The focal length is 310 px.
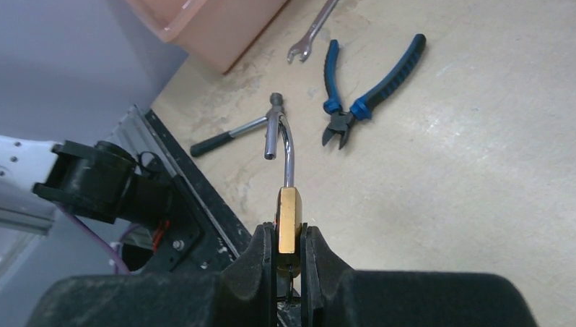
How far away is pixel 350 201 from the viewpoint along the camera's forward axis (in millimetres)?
311

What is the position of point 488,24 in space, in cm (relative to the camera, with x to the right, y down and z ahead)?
(19.8, -13.7, 30.5)

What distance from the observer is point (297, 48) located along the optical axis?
0.440 metres

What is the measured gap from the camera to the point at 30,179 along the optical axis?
33.5 cm

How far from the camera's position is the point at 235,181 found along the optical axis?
1.347ft

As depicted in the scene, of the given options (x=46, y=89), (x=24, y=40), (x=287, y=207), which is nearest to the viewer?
(x=287, y=207)

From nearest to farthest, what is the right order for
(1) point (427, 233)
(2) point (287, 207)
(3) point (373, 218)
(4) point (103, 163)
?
(2) point (287, 207), (1) point (427, 233), (3) point (373, 218), (4) point (103, 163)

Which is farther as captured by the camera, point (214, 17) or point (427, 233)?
point (214, 17)

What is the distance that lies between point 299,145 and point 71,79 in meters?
0.471

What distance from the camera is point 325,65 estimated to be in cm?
37.9

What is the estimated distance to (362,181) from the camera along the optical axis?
12.30 inches

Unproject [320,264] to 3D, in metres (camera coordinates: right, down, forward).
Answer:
(0.009, 0.029, 0.089)

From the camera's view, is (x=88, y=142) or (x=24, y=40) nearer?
(x=24, y=40)

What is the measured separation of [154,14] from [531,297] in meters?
0.495

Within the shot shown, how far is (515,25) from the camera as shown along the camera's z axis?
289 millimetres

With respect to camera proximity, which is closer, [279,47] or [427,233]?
[427,233]

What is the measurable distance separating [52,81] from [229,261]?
1.567ft

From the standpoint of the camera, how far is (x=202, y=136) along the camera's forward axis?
490 mm

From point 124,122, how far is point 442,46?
59.5 cm

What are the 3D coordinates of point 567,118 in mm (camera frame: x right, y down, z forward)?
(218, -35, 237)

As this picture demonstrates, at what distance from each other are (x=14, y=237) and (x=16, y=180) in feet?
1.720

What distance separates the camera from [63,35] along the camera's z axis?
0.534 meters

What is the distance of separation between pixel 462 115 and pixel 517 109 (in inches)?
1.64
